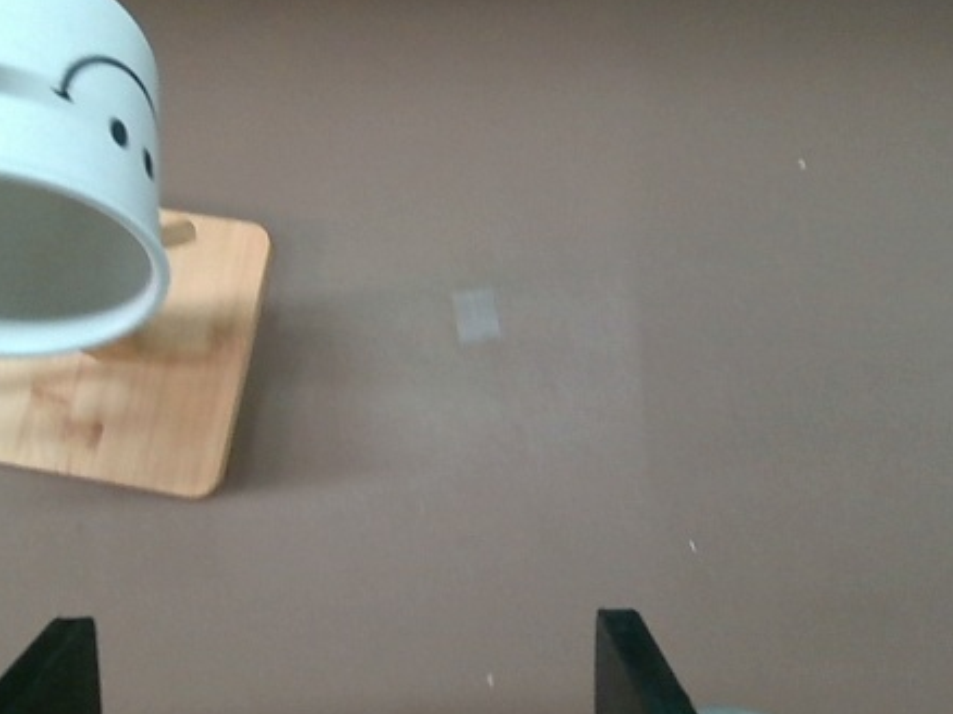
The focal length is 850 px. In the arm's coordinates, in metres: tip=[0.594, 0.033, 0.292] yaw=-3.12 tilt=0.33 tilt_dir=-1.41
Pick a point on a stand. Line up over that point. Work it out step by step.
Stand: at (166, 397)
Going straight down, the gripper lands at: (416, 558)
Gap right in the picture ≈ -0.138 m
Gap up in the picture ≈ 0.089 m
Picture right, in the arm's axes = (cos(yaw), sin(yaw)) = (cos(-3.12), sin(-3.12)) = (-1.000, -0.022)
Picture up, in the arm's axes = (-sin(yaw), cos(yaw)) = (0.022, -1.000)
Move = gap right * picture right + gap up * picture up = -0.138 * (-1.000, -0.022) + 0.089 * (0.022, -1.000) = (0.140, -0.086) m
Target = tip + move = (0.594, 0.033) + (0.140, -0.086) = (0.734, -0.053) m
Length of the move = sqrt(0.140^2 + (-0.086)^2) = 0.164 m
Lined up before the move (within 0.02 m)? 0.164 >= 0.02, so no
